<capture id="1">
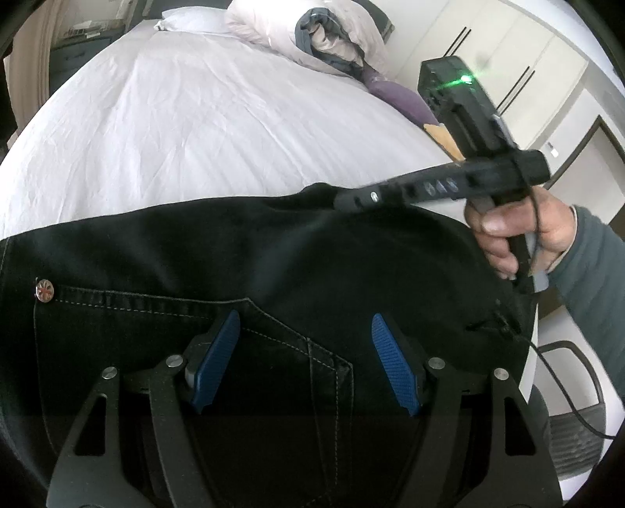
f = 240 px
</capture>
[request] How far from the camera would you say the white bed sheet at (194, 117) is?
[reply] 22.0 cm
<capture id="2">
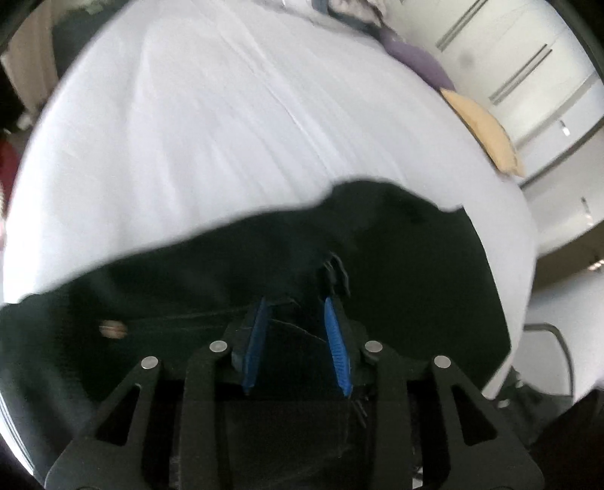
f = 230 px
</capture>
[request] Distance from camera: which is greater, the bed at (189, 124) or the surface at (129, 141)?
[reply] The bed at (189, 124)
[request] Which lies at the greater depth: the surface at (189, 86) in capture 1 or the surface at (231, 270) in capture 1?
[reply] The surface at (189, 86) in capture 1
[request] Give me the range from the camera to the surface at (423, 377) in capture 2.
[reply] 6.3 cm
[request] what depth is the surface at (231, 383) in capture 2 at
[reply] 6.3 cm
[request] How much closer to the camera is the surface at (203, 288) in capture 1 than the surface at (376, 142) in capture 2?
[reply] 21.8 cm
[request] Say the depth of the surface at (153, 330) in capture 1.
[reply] 9.9 cm
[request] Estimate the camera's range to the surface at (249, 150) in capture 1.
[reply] 22.2 cm
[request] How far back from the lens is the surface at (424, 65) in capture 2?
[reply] 70.5 cm
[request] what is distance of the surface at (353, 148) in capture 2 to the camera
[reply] 30.6 cm
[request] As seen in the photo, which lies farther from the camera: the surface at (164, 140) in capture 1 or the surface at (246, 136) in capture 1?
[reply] The surface at (246, 136) in capture 1
